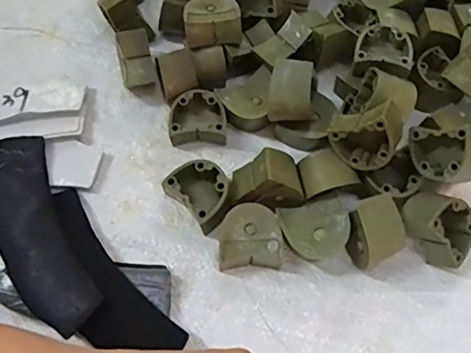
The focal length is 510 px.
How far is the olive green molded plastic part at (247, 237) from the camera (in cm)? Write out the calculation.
Edges: (211, 235), (282, 235)
Actual size: about 5.1 cm
Size in pixels = 282 - 211 = 71 px
Distance = focal length * actual size / size in pixels = 510 * 5.1 / 71 = 36.6 cm
